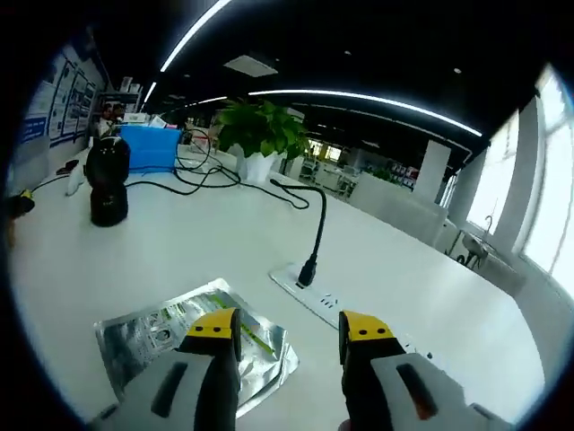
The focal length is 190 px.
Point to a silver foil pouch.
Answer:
(151,339)

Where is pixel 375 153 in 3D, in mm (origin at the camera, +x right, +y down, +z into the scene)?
(2153, -1894, 4753)

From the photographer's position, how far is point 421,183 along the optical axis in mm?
3962

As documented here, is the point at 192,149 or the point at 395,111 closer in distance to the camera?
the point at 192,149

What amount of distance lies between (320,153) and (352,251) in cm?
537.0

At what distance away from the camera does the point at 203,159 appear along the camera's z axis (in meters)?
0.810

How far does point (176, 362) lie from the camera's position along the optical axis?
45 mm

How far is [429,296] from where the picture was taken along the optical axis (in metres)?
0.272

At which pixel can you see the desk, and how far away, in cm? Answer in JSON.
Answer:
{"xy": [224, 242], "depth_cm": 27.1}

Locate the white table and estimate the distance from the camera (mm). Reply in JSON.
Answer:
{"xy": [179, 242], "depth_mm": 232}

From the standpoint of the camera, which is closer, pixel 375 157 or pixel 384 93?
pixel 384 93

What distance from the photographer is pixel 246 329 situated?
0.473ft

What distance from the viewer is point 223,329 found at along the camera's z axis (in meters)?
0.074

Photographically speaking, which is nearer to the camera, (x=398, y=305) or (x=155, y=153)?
(x=398, y=305)

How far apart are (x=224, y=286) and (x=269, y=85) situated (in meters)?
5.315

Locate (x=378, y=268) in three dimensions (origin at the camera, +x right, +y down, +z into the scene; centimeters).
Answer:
(15.4, 8.9, 33.3)

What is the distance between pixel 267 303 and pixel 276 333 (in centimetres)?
4.6

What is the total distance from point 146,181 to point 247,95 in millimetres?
5538

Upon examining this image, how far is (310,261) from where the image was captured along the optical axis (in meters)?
0.224

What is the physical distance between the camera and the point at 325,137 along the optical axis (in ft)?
16.995
